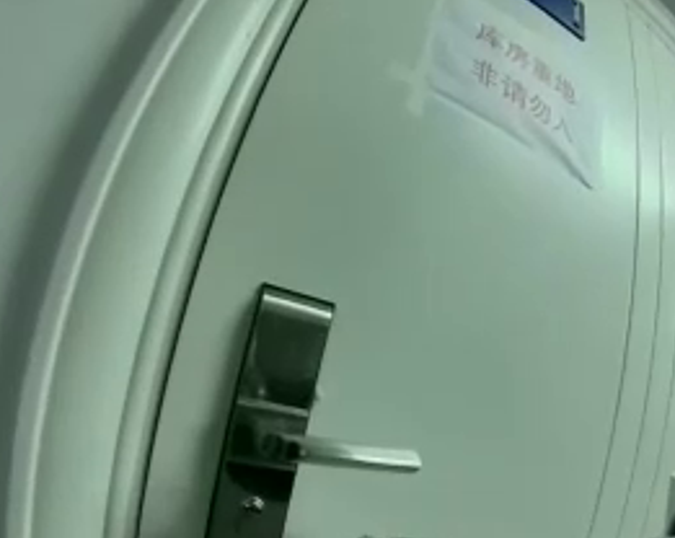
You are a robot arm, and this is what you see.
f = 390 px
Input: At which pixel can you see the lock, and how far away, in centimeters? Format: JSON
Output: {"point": [265, 428], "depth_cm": 30.7}
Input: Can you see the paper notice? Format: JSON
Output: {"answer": true}
